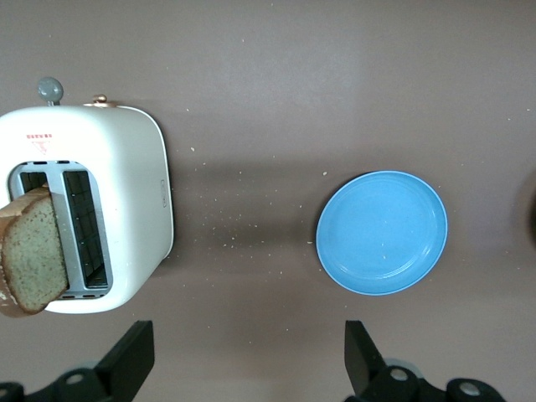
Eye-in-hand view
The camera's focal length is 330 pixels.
Query: Would the test x < width / 2 evaluate to true for the blue plate at pixel column 382, row 229?
Result: no
Query: To look directly at the toaster, should a person sharing the camera's viewpoint turn left or right?
Result: left
